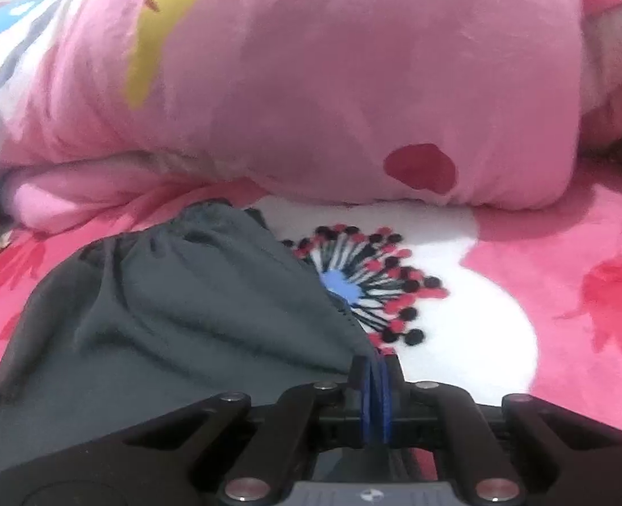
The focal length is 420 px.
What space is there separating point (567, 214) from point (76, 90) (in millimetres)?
406

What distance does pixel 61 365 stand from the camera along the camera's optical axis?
19.2 cm

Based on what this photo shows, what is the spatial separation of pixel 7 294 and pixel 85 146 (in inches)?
6.89

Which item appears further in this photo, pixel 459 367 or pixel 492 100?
pixel 492 100

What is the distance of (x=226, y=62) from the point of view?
0.233 m

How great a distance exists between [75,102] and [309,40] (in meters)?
0.242

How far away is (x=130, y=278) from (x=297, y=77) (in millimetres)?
152

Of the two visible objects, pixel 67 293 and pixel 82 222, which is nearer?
pixel 67 293

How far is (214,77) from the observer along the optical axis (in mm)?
244

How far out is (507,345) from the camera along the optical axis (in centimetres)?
18.7

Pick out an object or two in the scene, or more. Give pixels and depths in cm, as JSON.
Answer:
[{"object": "grey trousers", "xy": [183, 314], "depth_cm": 18.9}]

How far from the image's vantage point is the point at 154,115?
291mm

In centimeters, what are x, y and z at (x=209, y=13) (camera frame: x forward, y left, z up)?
(21.3, 6.2, 13.6)

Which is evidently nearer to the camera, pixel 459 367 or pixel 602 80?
pixel 459 367

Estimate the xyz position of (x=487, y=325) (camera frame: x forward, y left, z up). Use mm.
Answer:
(200, -89, -37)

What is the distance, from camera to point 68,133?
0.360 meters

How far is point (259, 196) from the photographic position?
36.6 cm

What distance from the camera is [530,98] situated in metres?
0.210
